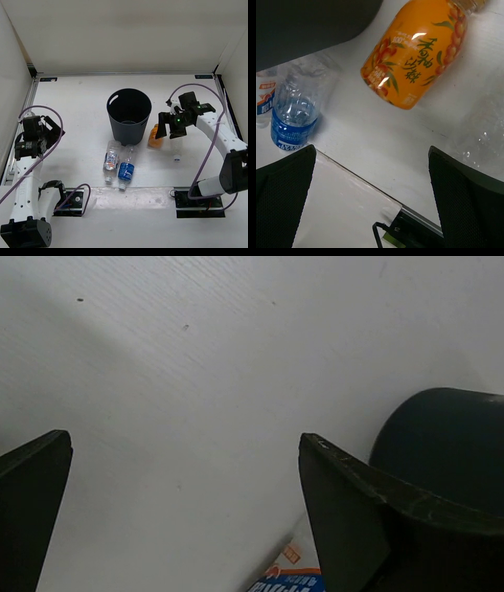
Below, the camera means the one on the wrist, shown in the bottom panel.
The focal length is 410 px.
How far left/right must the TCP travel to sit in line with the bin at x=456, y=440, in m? right 0.212 metres
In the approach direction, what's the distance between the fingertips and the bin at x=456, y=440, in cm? 9.8 centimetres
